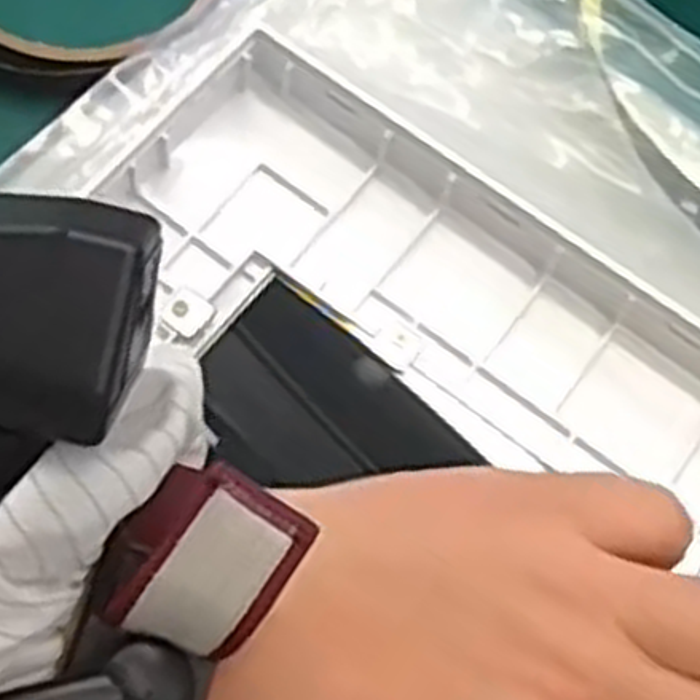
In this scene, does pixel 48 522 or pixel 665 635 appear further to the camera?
pixel 665 635

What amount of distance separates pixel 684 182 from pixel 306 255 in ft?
0.30

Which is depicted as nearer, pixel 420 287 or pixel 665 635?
pixel 665 635

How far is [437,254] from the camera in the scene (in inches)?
11.87

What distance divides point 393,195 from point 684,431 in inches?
3.42

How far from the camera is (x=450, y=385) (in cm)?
29.0

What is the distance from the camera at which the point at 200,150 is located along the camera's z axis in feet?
1.01

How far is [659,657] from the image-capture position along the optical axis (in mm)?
217

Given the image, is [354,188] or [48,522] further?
[354,188]

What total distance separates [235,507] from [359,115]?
0.447 ft

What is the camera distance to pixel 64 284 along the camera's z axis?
0.17 metres

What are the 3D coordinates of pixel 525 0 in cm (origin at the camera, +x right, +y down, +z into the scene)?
(4.4, -8.8, 31.6)

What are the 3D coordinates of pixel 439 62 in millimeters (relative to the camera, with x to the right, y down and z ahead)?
(22, -73, 316)

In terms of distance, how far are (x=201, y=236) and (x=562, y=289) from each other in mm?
86

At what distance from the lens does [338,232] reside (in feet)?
0.99

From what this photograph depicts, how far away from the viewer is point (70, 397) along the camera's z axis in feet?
0.58

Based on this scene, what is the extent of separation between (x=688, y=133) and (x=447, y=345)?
8.0cm

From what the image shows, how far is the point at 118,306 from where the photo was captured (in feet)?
0.58

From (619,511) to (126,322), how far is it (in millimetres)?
103

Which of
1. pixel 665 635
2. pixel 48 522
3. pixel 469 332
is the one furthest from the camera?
pixel 469 332

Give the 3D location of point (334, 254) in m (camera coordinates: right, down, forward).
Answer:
(-0.004, -0.023, 0.300)

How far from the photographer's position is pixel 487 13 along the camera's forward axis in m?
0.32

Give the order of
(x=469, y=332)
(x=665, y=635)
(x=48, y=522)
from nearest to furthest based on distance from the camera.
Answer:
(x=48, y=522) < (x=665, y=635) < (x=469, y=332)
